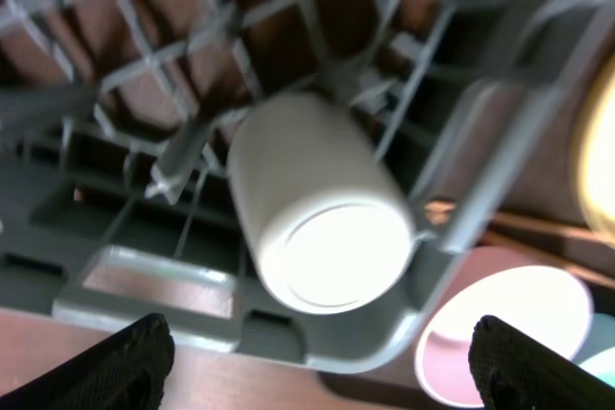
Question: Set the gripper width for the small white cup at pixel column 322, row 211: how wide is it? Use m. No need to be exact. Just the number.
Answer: 0.06

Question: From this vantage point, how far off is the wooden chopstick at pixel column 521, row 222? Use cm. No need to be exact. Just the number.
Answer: 26

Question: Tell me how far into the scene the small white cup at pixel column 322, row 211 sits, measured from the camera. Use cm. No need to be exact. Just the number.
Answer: 12

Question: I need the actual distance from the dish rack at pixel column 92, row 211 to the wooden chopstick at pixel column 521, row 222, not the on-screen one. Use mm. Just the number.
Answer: 272

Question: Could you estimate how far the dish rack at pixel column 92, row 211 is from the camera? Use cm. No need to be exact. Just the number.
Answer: 20

